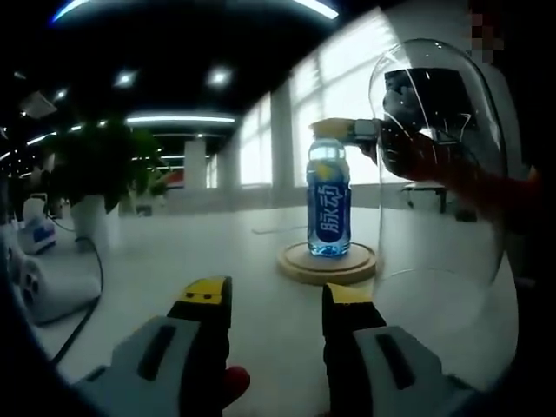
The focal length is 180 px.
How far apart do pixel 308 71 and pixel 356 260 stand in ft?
9.042

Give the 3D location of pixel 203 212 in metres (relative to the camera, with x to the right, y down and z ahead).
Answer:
(-0.486, 0.063, 1.072)

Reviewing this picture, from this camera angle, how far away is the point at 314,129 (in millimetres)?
265

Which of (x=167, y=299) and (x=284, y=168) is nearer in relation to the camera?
(x=167, y=299)

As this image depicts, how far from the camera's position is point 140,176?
30.8 centimetres

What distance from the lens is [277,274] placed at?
24.8cm

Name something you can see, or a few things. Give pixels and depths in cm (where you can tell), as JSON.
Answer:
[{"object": "white table", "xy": [217, 252], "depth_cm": 35.3}, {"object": "blue Mizone bottle", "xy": [329, 208], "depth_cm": 26.0}, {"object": "potted plant", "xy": [101, 165]}, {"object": "clear glass cover", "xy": [439, 165]}]

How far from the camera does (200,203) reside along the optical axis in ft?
3.515

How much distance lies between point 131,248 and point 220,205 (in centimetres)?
80.9

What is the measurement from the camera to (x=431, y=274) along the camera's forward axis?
0.582 ft

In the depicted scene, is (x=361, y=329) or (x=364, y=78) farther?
(x=364, y=78)

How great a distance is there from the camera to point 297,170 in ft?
8.516

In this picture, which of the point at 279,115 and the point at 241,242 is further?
the point at 279,115

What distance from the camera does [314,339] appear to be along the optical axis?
116 millimetres

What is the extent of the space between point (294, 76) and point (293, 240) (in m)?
2.944

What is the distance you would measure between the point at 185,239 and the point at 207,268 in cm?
23.1

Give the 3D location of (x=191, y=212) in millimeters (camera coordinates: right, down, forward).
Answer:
(-554, 62, 1033)

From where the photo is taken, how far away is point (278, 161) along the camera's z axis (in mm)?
3053
